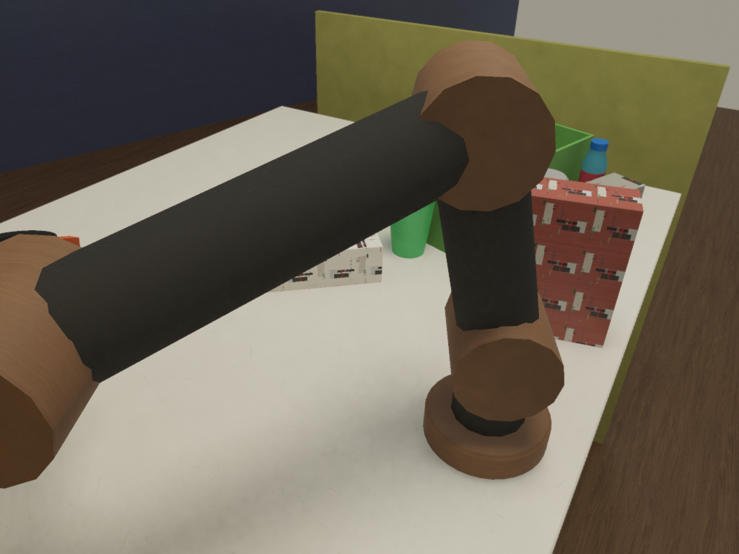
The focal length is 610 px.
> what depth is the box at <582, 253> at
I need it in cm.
73.7
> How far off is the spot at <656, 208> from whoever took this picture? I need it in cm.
115.4
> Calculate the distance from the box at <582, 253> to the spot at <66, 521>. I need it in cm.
62.4
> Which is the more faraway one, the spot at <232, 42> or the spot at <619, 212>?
spot at <232, 42>
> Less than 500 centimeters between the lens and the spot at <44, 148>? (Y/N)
Y.
